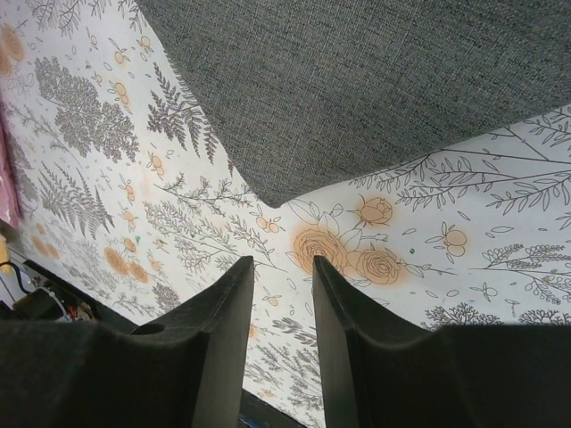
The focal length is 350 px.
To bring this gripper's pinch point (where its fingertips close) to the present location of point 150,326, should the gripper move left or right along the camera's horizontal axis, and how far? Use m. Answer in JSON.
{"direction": "left", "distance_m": 0.028}

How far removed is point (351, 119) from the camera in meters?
0.171

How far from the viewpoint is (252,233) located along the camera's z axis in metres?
0.267

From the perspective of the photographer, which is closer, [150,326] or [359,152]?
[150,326]

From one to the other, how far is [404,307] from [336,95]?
0.455ft

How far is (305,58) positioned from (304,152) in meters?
0.046

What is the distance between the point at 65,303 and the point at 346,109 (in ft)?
1.959

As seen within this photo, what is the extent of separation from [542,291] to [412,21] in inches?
5.66

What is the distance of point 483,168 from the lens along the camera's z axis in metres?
0.161

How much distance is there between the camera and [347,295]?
97mm

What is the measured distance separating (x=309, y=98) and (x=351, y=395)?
0.147m

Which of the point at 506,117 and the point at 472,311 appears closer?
the point at 506,117

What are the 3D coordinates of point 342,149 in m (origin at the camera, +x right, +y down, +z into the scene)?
(0.029, -0.035, 0.179)

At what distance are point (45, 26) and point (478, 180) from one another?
0.336m

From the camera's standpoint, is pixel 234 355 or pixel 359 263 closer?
pixel 234 355

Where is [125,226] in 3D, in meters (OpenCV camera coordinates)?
(-0.168, 0.008, 0.365)

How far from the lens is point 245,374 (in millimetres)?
386

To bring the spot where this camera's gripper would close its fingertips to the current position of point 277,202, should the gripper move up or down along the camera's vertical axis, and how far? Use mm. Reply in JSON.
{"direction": "up", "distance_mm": 28}

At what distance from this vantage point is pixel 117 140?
0.987ft

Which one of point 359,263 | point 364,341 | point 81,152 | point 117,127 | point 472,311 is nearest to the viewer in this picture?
point 364,341

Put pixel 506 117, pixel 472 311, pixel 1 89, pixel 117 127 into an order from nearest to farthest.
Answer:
pixel 506 117 → pixel 472 311 → pixel 117 127 → pixel 1 89

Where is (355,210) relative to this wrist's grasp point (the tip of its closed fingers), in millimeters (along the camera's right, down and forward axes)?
(43, -23, 59)

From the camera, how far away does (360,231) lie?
0.214 m

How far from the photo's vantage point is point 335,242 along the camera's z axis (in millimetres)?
229

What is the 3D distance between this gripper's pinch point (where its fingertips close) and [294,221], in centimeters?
9.1

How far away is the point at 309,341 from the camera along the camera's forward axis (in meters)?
0.295

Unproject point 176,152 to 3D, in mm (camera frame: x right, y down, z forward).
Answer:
(-84, -50, 268)
